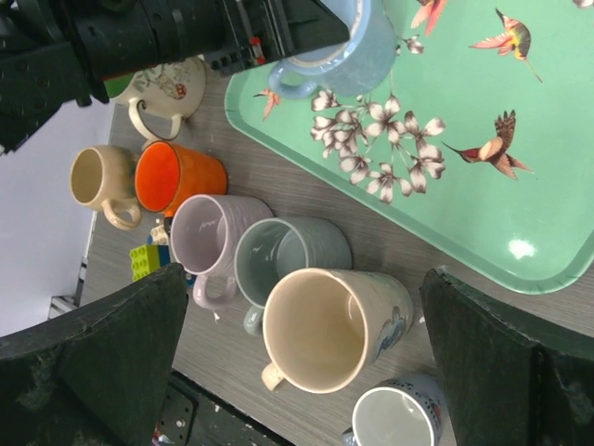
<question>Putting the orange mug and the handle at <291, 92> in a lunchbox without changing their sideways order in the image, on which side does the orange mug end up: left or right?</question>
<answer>left</answer>
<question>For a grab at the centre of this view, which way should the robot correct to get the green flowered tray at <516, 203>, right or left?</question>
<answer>right</answer>
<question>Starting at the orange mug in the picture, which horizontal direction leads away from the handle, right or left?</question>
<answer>left</answer>
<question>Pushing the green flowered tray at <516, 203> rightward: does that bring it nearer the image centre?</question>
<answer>no</answer>
